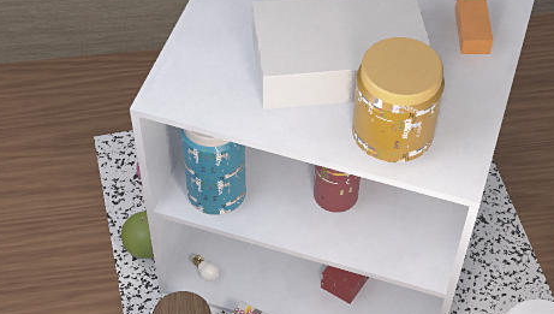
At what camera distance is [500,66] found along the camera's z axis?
3.693 feet

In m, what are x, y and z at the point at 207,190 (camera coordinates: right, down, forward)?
(-0.078, 0.038, 1.180)

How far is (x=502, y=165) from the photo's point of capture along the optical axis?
151.1 cm

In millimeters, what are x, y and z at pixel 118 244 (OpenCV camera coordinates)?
(-214, 119, 1423)

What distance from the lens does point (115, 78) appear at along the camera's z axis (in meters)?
1.61

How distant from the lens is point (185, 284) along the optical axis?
137.6cm

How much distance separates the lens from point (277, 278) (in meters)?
1.38

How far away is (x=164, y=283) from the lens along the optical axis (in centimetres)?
135.6

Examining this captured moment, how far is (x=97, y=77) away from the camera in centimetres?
160.7

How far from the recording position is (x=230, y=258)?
4.596 ft

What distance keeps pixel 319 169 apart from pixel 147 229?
11.86 inches

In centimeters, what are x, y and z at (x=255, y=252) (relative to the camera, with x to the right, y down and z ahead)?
(-2.9, 12.8, 140.7)

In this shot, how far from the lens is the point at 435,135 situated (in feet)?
3.50
